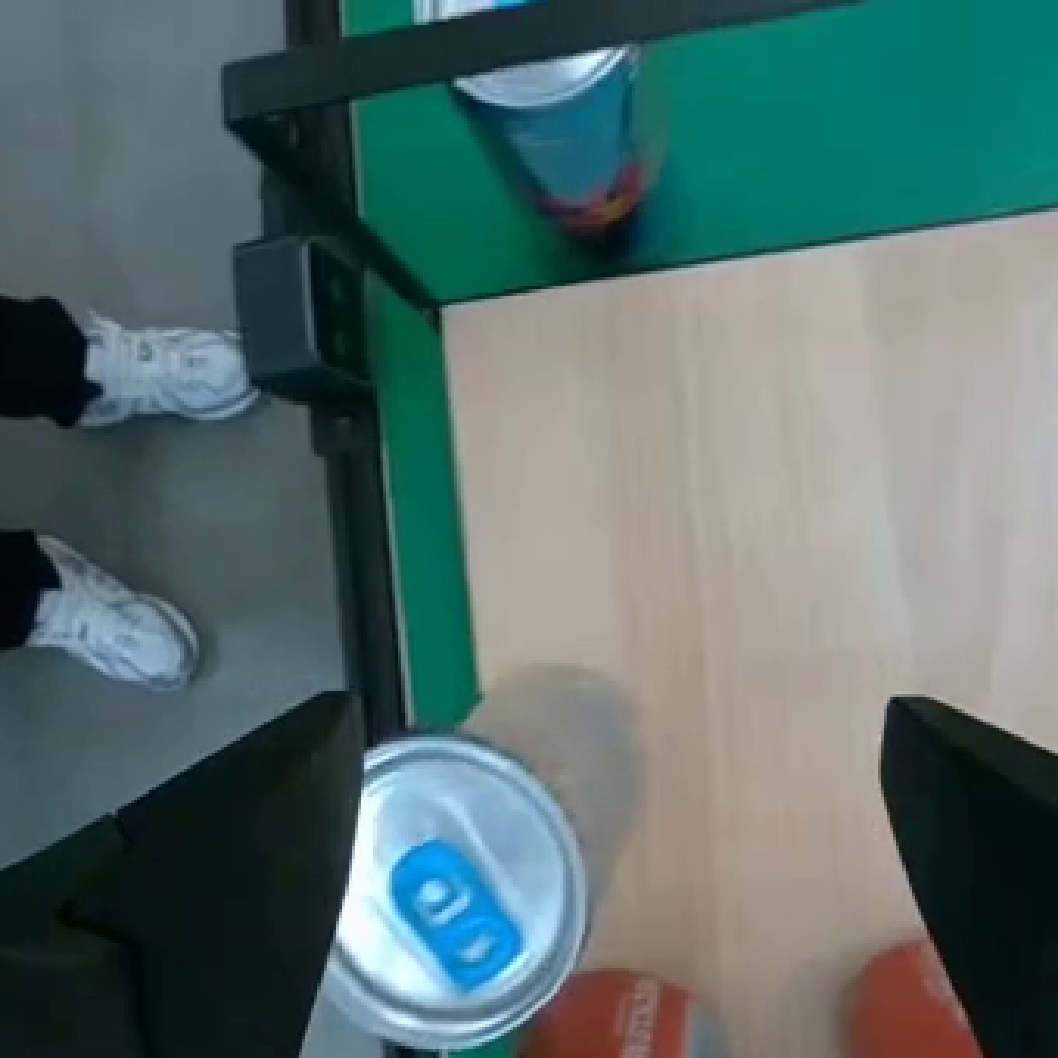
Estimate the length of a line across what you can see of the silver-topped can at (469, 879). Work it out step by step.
Actual size: about 5.1 cm
Opposite edges: (438, 1049), (494, 747)
Apparent size = sqrt((494 - 438)^2 + (1049 - 747)^2) = 307 px
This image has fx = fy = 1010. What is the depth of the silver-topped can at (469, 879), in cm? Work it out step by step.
Depth = focal length * actual size / apparent size = 1010 * 5.1 / 307 = 16.8 cm
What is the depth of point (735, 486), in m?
0.290
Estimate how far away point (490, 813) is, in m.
0.169
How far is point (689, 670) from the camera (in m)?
0.291
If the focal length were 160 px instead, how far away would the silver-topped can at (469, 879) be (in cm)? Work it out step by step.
Depth = focal length * actual size / apparent size = 160 * 5.1 / 307 = 2.7 cm
